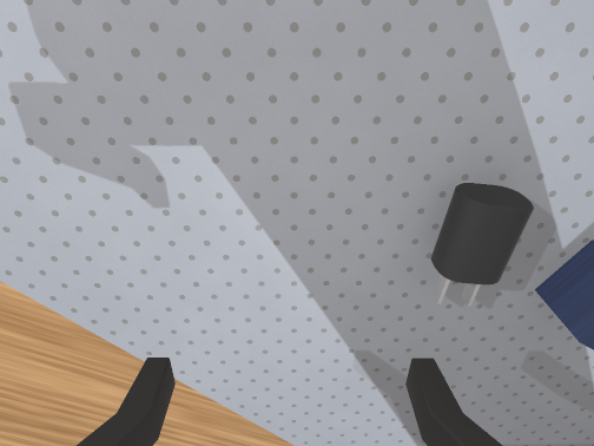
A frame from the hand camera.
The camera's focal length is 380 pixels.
The scene depth at the plug located at 479,236 is 13 centimeters.
The spot at 249,401 has a depth from the camera of 21 centimeters.
Checking the spot at 323,401 against the spot at 454,10, the farther from the camera turns out to be the spot at 323,401.
Of the spot at 406,441 and the spot at 540,270, the more distant from the viewpoint is the spot at 406,441.
Looking at the spot at 87,428 and the spot at 204,286, the camera sits closer to the spot at 204,286.
